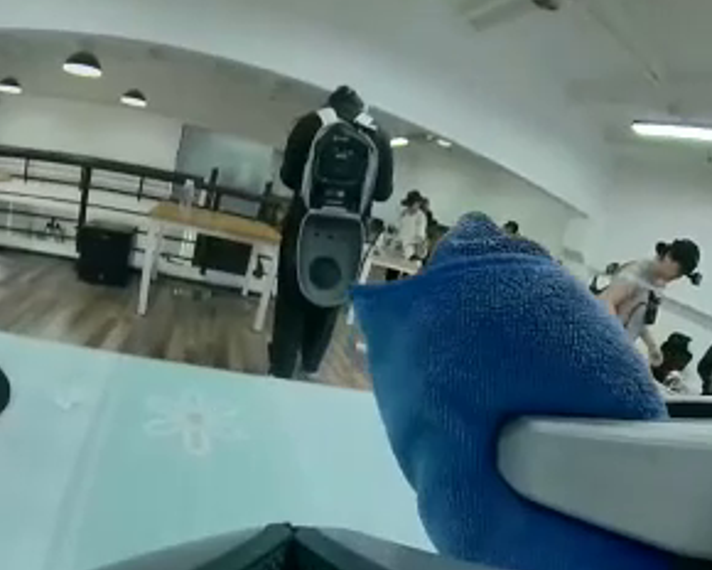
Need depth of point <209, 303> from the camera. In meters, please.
Maybe 2.91 meters.

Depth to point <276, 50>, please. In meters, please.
Around 3.10 meters.

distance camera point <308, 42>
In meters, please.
3.18 meters or so.

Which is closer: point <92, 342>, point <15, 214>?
Point <92, 342>.

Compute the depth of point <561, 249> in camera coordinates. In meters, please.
Around 5.38 meters.

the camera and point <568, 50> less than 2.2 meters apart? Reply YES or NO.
NO.

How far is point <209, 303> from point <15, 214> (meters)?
~2.34 meters

